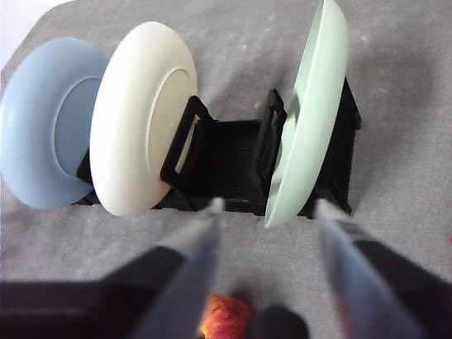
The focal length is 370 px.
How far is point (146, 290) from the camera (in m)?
0.069
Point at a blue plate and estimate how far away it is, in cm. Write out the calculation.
Position in the image: (50, 94)
Edges: (39, 208), (60, 38)
Span in pixels = sqrt((60 - 39)^2 + (208 - 38)^2) = 171 px
True span ≈ 17.6 cm
Distance from the camera = focal length * true span / span in pixels = 370 * 17.6 / 171 = 38.1 cm
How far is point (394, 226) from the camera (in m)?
0.335
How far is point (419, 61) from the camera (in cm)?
41.8
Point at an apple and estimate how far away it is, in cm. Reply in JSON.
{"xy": [226, 317], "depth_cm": 28.6}
